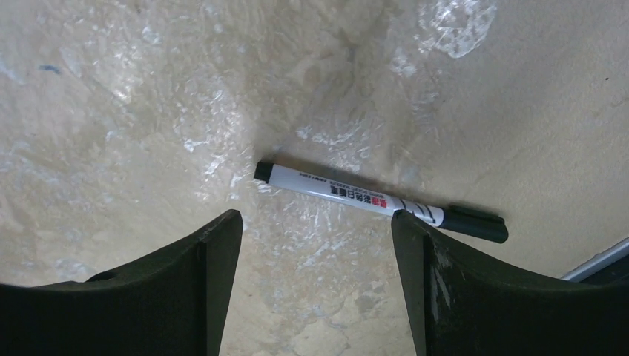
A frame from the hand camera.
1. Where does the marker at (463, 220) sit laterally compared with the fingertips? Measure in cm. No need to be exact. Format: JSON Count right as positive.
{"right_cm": 8}
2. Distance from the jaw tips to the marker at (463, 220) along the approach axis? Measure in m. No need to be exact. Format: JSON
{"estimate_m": 0.02}
